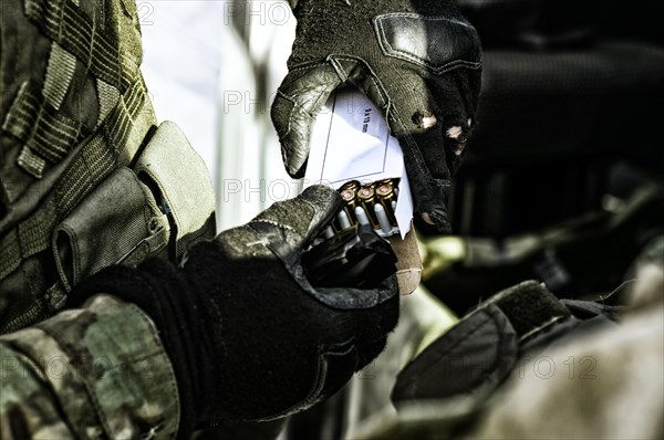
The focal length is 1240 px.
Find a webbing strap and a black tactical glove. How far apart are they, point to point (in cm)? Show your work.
Webbing strap: at (59, 75), depth ~ 71.3 cm
Black tactical glove: at (256, 316), depth ~ 68.1 cm
Offset in the image plane ~ 17.8 cm
Depth offset = 71.3 - 68.1 = 3.2 cm
Total distance = sqrt(offset in the image plane**2 + depth offset**2) = sqrt(17.8**2 + 3.2**2) = 18.1 cm
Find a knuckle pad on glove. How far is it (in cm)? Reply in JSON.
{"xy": [428, 41], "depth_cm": 83.7}
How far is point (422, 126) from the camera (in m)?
0.822
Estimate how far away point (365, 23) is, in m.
0.847
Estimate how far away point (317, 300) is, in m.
0.695
